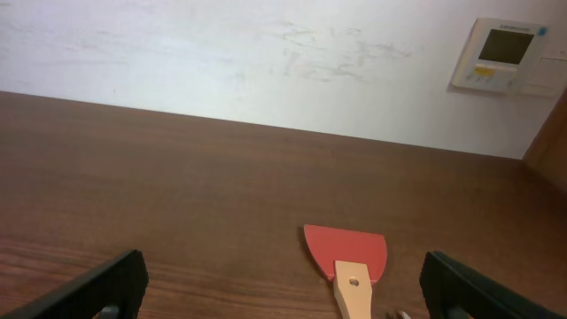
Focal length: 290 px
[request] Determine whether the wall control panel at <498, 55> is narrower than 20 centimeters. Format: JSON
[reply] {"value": true}
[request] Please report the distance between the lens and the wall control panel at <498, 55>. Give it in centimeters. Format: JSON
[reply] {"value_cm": 54.4}
